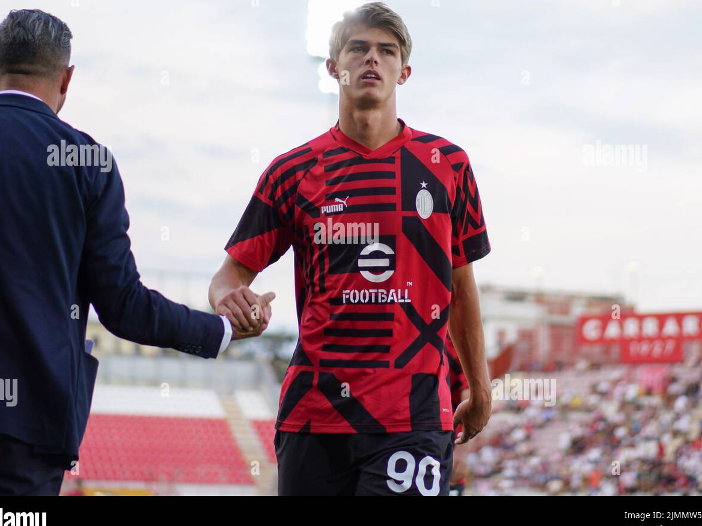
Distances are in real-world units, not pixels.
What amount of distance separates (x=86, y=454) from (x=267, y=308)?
23.2 m

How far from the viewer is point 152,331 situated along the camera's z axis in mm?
2772

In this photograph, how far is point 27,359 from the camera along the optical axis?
8.24 feet

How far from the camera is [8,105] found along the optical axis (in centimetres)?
271

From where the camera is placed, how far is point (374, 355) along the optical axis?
329cm

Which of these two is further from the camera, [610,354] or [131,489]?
[610,354]

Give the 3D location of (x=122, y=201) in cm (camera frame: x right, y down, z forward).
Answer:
(-67, -18, 276)

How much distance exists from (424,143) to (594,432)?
23.5 meters

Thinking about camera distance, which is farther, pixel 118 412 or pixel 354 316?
pixel 118 412

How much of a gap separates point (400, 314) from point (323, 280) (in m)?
0.31

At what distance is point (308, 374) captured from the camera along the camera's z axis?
336cm

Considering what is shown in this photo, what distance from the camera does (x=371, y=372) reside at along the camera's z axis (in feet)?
10.8

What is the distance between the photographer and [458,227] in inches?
142

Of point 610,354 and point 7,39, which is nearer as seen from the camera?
point 7,39

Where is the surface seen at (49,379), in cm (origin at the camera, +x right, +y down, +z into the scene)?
(-81, 31, 252)

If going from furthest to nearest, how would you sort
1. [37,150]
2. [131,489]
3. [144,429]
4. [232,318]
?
[144,429]
[131,489]
[232,318]
[37,150]

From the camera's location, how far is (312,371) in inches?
132

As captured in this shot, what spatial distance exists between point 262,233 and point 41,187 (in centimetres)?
120

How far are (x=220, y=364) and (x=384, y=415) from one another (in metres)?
26.6

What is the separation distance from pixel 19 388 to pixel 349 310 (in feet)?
3.97

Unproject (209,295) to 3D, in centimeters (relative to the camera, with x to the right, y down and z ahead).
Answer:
(-53, 12, 351)

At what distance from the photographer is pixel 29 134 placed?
2628 millimetres

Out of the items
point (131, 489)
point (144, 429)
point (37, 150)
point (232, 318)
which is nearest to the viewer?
point (37, 150)
